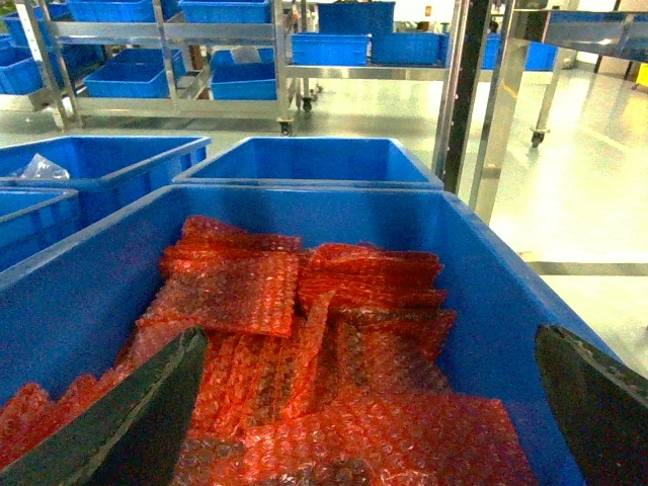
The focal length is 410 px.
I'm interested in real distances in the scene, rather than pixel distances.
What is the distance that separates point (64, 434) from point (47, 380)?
0.261 metres

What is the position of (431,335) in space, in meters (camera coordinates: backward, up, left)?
(-0.392, -0.081, -0.098)

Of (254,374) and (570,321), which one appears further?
(254,374)

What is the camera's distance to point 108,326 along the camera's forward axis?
0.344m

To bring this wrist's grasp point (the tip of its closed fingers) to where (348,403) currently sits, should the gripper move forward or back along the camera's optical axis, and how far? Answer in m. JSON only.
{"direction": "forward", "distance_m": 0.150}

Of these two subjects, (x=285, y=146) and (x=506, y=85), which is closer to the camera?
(x=506, y=85)

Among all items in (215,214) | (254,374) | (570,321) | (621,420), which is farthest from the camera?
(215,214)

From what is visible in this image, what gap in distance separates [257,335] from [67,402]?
143 mm

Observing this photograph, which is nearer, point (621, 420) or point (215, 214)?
point (621, 420)

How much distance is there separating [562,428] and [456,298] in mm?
297

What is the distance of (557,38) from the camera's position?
0.570 m

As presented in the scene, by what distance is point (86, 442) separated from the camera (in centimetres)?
6.3

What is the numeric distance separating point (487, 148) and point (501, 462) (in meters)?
0.627

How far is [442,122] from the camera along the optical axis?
2.433 ft

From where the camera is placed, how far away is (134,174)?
1.962 ft

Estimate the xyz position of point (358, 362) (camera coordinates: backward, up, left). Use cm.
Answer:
(-33.1, -9.1, -2.3)

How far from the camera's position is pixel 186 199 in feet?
1.616

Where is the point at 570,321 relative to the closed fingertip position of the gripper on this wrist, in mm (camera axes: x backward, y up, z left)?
(-112, -14, -118)

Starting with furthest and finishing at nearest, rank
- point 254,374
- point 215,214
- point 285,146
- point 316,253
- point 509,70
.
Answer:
1. point 285,146
2. point 509,70
3. point 215,214
4. point 316,253
5. point 254,374

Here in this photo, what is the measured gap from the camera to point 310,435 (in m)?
0.231

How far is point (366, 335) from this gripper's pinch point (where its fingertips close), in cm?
28.1

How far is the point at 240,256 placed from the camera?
0.441 meters

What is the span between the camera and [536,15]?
62.0 cm

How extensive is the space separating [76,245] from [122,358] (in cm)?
11.3

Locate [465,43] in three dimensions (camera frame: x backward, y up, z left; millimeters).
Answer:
(-662, 343, -221)

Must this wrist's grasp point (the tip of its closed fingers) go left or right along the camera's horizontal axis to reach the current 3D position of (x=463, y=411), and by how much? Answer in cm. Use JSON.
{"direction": "right", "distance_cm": 7.1}

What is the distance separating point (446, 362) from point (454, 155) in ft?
1.583
